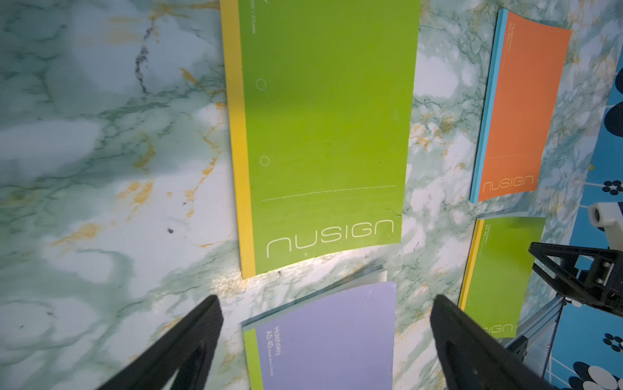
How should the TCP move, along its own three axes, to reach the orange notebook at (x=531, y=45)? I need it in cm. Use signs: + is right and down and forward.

(26.5, -11.0, 25.6)

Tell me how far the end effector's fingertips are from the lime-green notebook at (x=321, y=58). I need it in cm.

14.9

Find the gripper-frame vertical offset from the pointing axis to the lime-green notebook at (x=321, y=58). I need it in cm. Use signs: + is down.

-9.2

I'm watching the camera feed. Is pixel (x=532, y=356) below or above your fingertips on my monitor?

below

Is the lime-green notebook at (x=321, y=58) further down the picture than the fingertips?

no

